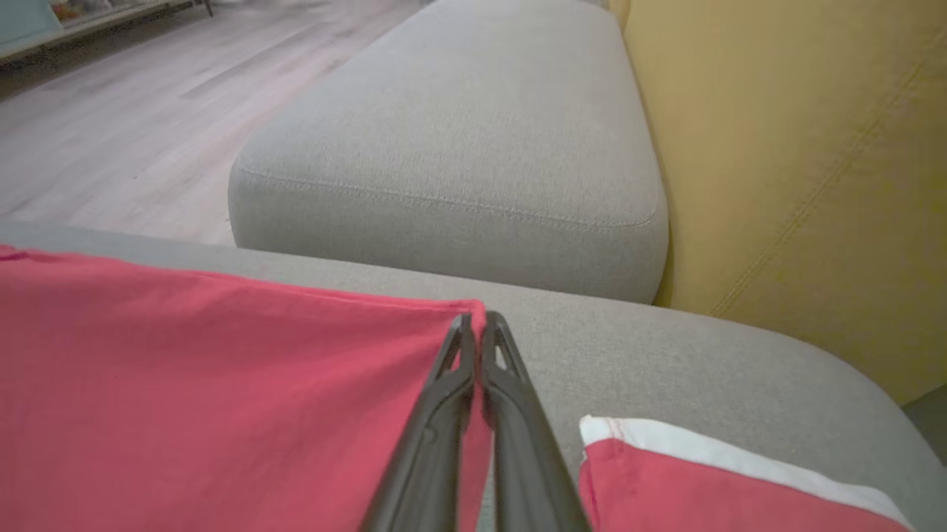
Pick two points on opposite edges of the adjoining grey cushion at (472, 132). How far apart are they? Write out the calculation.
Physical size ≈ 50.0 cm
Opposite edges: (287, 106), (654, 158)
Apparent size = √((654 - 287)² + (158 - 106)²) = 371 px
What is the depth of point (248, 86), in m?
1.429
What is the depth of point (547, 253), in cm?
39.6
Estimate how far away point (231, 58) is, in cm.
165.5
